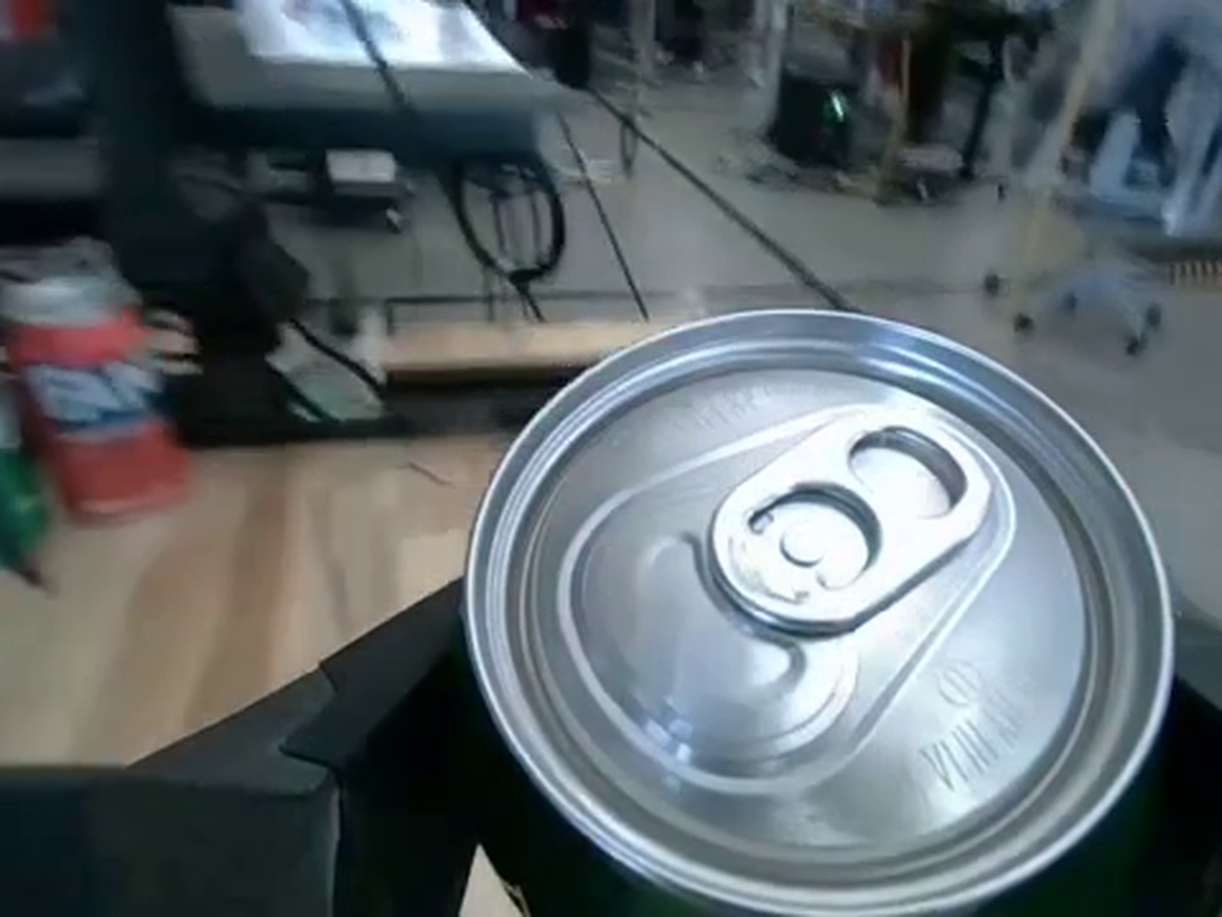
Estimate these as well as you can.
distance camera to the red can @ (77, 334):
405 mm.
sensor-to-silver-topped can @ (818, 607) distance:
70 mm.
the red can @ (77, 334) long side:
131 mm.
